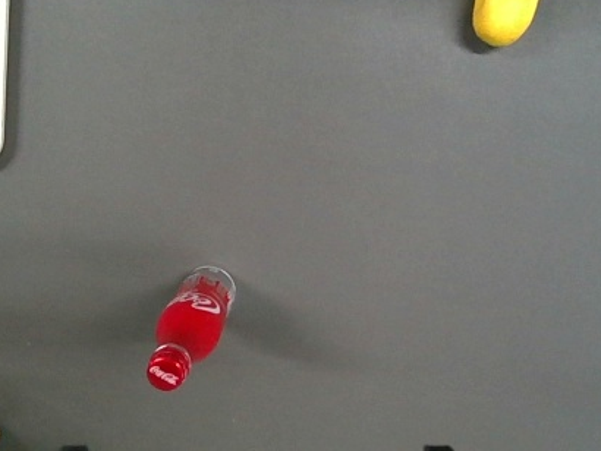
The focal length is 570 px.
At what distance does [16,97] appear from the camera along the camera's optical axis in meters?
0.530

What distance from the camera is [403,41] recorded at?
526mm

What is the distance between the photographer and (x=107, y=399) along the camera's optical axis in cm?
59.5

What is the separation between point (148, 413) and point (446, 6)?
1.655 ft

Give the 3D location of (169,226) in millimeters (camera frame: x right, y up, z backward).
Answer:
(-130, -1, -557)

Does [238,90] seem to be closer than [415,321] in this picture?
Yes

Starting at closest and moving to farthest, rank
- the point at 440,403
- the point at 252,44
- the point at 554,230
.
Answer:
the point at 252,44 < the point at 554,230 < the point at 440,403

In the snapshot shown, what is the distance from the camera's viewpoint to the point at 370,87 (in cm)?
53.3

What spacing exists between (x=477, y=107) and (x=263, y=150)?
0.668 ft

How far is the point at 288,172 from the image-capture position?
0.548m

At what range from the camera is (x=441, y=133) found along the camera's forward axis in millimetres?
542

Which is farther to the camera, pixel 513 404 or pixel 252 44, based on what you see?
pixel 513 404

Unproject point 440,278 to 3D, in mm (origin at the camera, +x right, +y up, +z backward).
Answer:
(141, -54, -571)

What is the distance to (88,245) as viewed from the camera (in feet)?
1.836

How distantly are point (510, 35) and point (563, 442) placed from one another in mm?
433

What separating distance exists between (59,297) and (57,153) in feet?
0.486

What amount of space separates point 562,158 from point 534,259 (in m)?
0.101

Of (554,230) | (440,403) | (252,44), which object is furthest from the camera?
(440,403)

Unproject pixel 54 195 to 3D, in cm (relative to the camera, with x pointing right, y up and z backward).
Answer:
(-24.1, 2.9, -54.9)

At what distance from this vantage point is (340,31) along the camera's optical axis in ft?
1.716

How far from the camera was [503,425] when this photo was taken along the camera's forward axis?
0.606 m

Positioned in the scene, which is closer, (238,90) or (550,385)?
(238,90)

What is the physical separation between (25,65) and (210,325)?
302 millimetres
